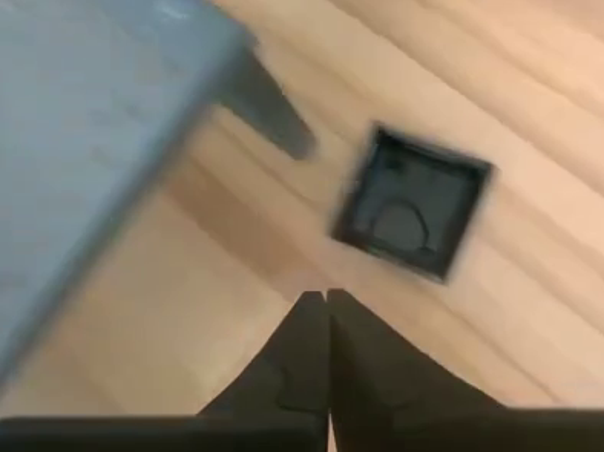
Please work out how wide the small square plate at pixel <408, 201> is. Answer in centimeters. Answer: That'd be about 6.0 cm.
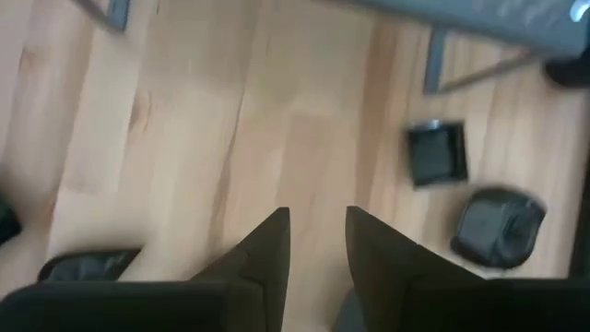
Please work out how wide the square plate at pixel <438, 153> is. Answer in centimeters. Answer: That'd be about 5.8 cm.
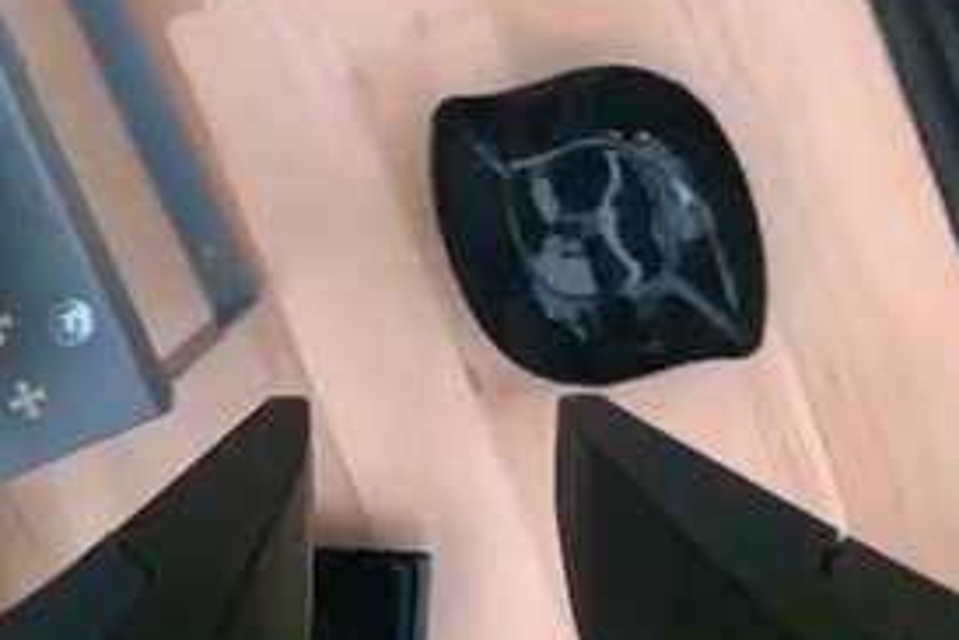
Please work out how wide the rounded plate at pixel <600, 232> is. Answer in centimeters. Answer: That'd be about 8.9 cm.
